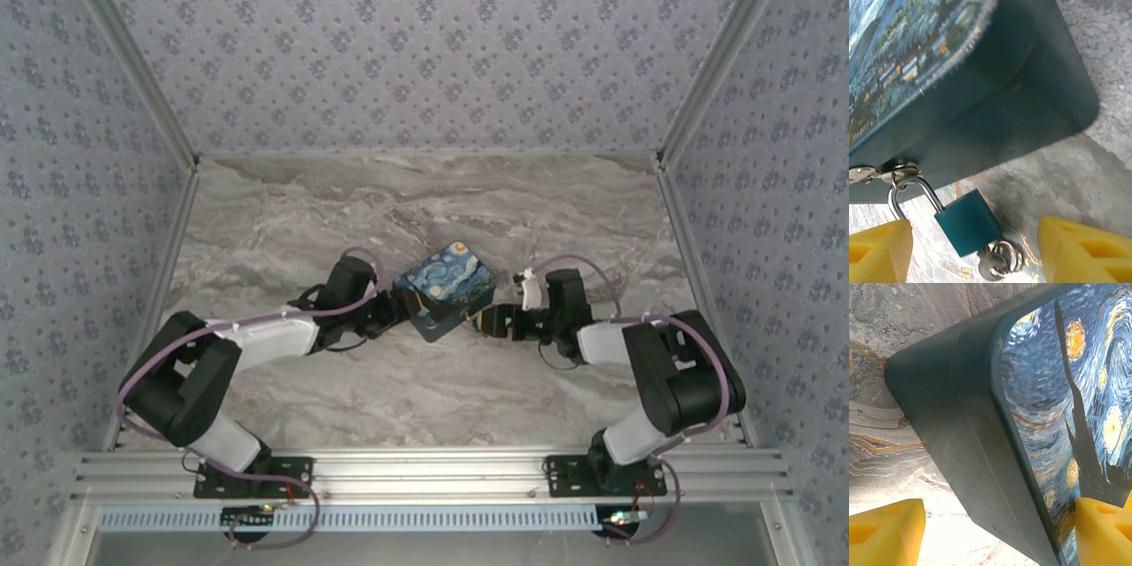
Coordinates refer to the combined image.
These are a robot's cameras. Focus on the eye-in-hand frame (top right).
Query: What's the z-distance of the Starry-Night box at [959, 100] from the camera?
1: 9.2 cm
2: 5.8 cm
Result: 2: 5.8 cm
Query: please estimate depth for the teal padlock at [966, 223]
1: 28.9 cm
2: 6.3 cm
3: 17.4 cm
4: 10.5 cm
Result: 4: 10.5 cm
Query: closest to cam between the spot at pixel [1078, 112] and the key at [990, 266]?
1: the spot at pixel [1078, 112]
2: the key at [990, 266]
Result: 1: the spot at pixel [1078, 112]
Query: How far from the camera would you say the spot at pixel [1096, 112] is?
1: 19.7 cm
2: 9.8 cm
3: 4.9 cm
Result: 2: 9.8 cm
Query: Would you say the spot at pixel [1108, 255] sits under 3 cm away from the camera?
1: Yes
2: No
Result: 2: No
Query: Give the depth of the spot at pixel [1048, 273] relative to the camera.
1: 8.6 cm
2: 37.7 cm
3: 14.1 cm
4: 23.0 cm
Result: 1: 8.6 cm
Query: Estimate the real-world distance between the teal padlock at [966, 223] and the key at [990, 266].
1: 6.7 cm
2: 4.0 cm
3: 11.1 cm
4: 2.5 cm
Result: 4: 2.5 cm
